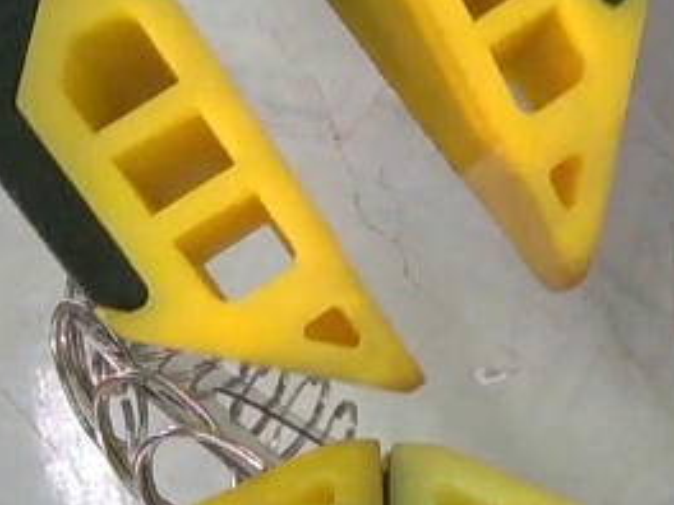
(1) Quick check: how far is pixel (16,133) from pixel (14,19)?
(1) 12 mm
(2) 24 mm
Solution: (1)
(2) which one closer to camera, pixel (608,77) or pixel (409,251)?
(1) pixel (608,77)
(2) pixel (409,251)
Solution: (1)
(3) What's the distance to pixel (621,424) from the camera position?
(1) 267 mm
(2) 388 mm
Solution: (1)
